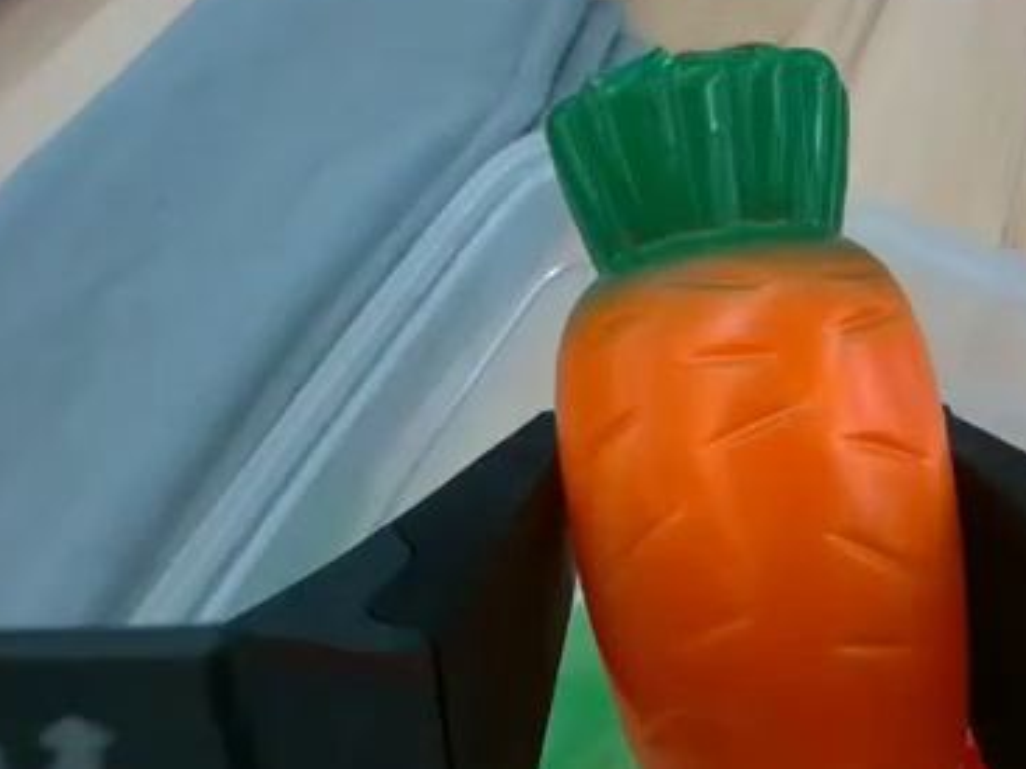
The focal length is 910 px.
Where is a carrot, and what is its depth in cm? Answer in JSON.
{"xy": [759, 476], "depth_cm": 7.6}
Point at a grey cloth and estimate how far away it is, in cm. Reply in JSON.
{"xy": [23, 423], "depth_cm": 18.4}
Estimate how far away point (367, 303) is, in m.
0.201
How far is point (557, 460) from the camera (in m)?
0.091
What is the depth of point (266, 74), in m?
0.243
